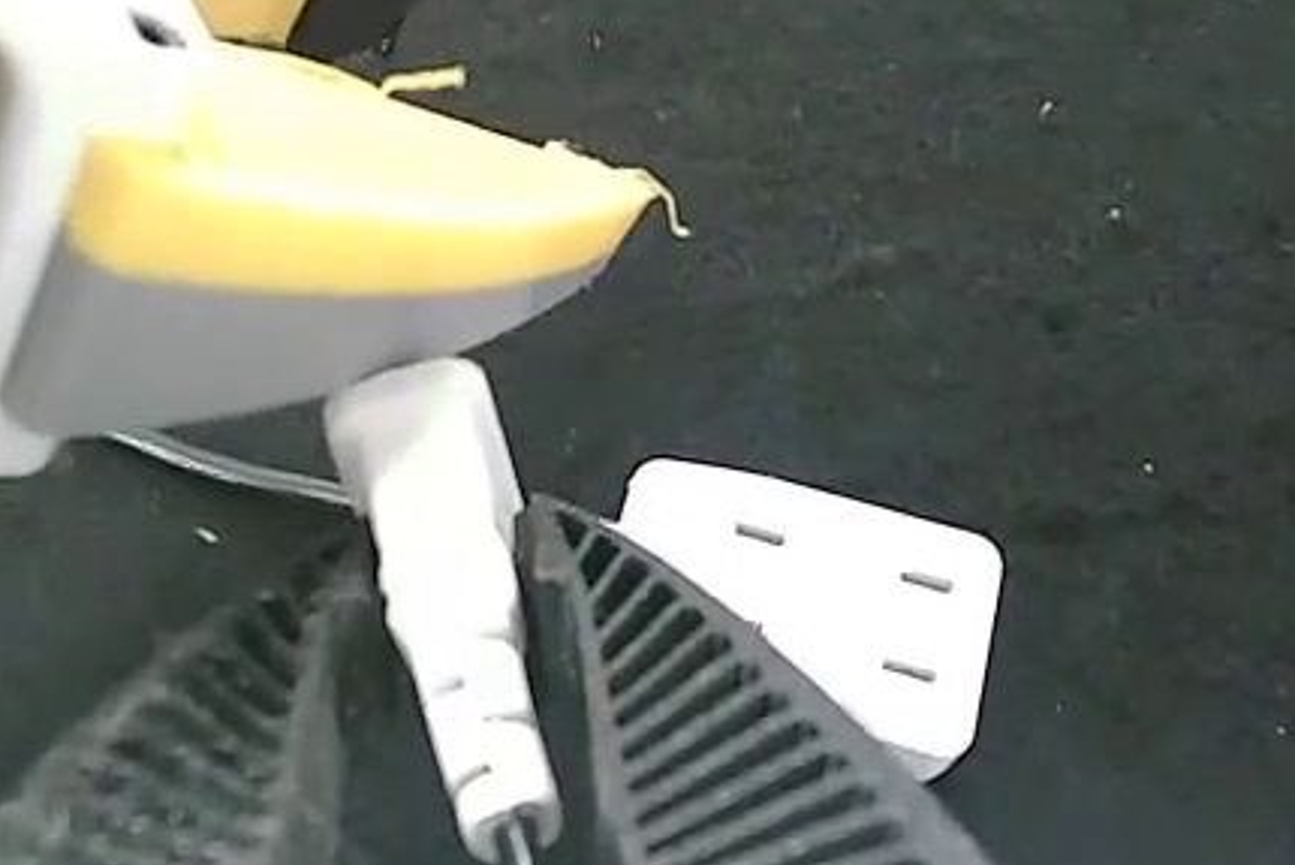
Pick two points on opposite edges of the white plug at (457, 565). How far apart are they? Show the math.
Physical size ≈ 4.2 cm
Edge pixels: (395, 372), (545, 833)
Size in the image = √((545 − 395)² + (833 − 372)²) = 485 px
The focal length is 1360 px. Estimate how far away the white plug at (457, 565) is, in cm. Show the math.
Depth = focal length × physical size / size in the image = 1360 × 4.2 / 485 = 11.8 cm
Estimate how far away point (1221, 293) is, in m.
0.222
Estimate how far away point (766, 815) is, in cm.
9.0
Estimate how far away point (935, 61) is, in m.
0.244
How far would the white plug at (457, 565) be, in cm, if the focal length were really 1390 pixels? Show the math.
Depth = focal length × physical size / size in the image = 1390 × 4.2 / 485 = 12.0 cm
